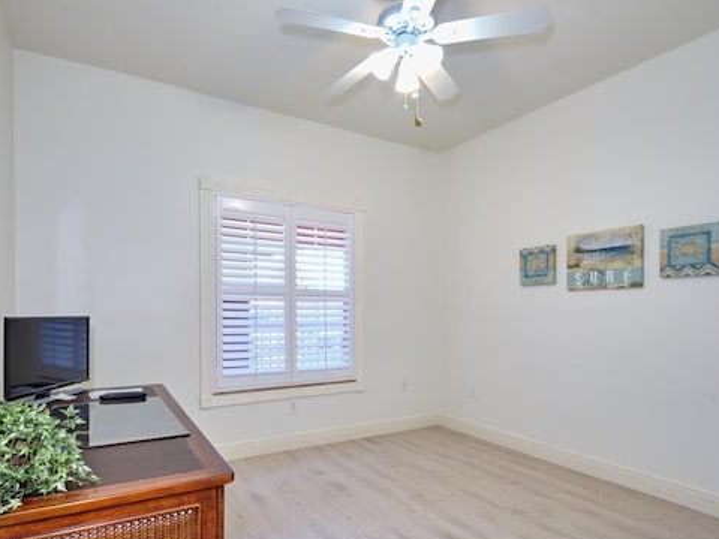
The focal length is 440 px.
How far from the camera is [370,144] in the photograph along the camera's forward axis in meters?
4.27

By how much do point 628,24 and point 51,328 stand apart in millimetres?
3419

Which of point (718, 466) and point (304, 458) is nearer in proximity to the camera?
point (718, 466)

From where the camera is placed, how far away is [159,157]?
3.27m

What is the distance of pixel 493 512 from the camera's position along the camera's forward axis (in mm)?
2536

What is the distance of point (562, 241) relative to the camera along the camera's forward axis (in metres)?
3.45

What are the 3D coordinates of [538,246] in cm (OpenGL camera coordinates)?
(145, 18, -362)

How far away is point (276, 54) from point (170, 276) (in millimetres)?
1709

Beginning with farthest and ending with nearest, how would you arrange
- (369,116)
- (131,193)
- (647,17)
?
(369,116) → (131,193) → (647,17)

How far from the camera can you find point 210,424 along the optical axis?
3.33 meters

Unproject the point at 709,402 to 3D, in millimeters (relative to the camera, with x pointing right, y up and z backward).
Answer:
(2037, -776, -2586)

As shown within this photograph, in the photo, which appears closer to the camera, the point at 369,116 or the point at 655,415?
the point at 655,415

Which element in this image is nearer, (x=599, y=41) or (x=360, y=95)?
(x=599, y=41)

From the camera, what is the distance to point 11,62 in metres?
2.75

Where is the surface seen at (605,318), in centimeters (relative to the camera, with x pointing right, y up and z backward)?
(173, -35, -313)

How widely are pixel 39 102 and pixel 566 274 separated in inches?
152

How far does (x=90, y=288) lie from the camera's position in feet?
9.76

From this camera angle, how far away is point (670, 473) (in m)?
2.72

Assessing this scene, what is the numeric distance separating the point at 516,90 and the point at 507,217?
106 cm

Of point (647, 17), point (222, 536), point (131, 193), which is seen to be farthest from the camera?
point (131, 193)

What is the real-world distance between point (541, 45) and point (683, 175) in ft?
3.90

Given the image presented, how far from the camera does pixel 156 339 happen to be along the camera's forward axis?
317 centimetres

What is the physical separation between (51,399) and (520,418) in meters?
3.29
